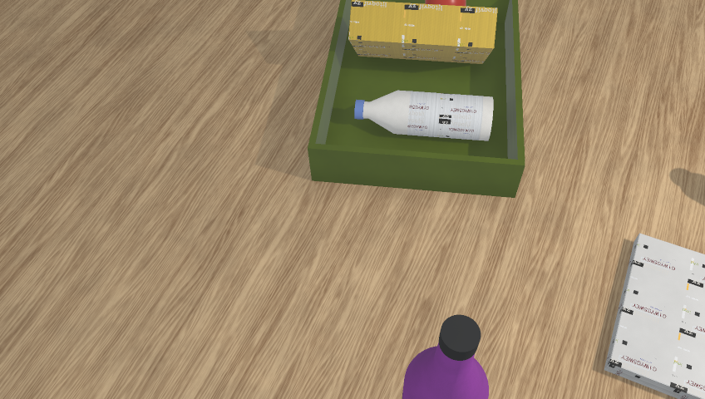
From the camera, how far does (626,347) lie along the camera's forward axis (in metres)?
0.744

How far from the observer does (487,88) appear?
103.3 centimetres

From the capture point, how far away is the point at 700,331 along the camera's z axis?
0.753 m

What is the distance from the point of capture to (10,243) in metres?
0.883

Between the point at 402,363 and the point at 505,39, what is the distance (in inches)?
24.71

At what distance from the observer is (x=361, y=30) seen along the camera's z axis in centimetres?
92.9

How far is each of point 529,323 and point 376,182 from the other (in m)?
0.293

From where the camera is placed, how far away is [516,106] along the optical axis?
35.76 inches

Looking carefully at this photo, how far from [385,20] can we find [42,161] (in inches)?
22.55

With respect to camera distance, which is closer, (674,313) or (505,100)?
(674,313)

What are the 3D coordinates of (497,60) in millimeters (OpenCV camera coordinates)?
(250, -240, 1072)

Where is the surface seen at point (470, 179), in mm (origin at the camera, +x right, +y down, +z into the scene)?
(167, -28, 884)

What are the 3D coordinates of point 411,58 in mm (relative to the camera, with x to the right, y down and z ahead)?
(102, -242, 1068)

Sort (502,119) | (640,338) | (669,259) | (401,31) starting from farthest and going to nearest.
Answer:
(502,119)
(401,31)
(669,259)
(640,338)

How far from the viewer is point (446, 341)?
0.462m

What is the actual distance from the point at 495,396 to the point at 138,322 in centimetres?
45.8

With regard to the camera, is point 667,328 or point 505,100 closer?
point 667,328

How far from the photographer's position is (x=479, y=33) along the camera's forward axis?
35.88 inches

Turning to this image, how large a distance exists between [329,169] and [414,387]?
16.85 inches

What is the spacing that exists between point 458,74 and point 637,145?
1.001 feet

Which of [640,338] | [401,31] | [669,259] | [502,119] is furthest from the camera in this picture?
[502,119]

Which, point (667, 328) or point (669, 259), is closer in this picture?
point (667, 328)

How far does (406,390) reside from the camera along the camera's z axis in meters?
0.554
